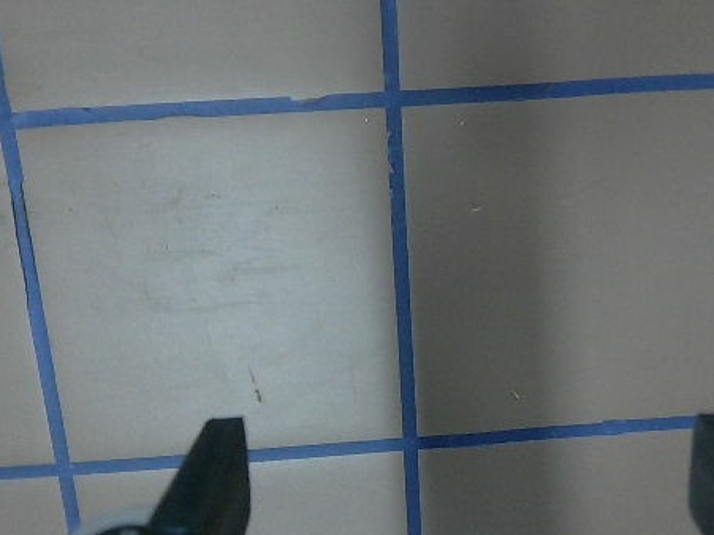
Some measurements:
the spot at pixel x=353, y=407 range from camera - 51.9 centimeters
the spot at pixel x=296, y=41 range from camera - 45.6 centimeters
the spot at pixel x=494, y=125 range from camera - 46.6 centimeters
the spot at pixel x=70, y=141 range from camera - 47.5 centimeters
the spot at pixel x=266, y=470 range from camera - 53.3 centimeters
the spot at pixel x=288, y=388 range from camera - 51.6 centimeters
